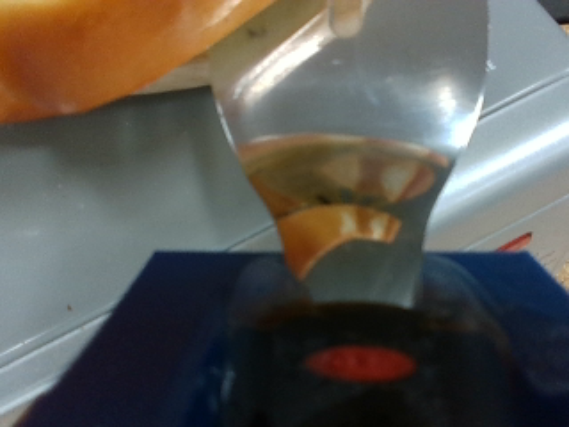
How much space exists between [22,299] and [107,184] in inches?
1.29

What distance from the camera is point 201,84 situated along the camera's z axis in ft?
0.451

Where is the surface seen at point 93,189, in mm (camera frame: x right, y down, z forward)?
(-49, -6, 134)

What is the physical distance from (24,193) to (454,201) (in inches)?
4.18

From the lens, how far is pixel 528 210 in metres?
0.152

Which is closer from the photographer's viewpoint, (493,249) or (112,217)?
(112,217)

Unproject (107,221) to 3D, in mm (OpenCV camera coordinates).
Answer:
(-45, 2, 132)

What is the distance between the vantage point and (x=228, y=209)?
0.132 meters

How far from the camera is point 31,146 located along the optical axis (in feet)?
0.453

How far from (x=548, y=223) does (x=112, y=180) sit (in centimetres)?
12.5

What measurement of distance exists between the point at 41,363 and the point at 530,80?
138 mm

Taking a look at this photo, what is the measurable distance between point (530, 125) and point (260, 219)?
2.89 inches

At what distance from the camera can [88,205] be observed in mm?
133

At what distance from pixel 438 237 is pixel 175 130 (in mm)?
73

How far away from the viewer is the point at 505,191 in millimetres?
140

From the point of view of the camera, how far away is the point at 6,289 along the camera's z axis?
12.5 centimetres

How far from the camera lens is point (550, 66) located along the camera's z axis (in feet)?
0.481

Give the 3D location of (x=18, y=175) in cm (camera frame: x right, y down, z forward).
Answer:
(-6.8, -0.9, 13.5)

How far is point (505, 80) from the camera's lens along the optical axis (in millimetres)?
145

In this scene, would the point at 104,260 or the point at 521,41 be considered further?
the point at 521,41
